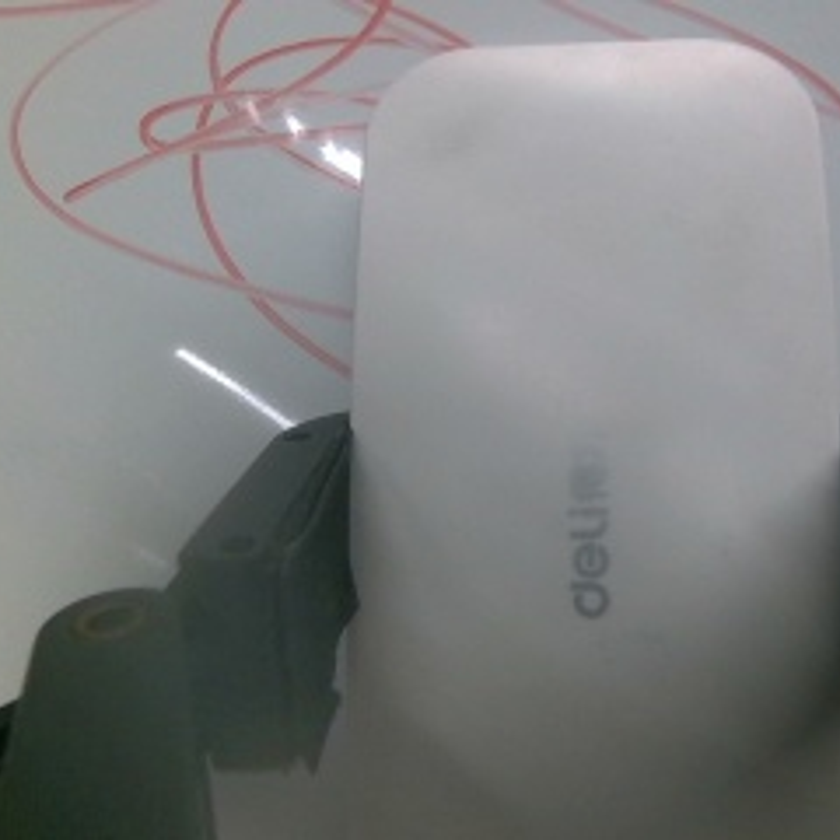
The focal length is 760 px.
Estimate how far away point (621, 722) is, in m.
0.086
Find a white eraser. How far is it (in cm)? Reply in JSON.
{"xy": [596, 638], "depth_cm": 8.6}
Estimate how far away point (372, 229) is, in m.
0.096
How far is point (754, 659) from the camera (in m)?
0.086
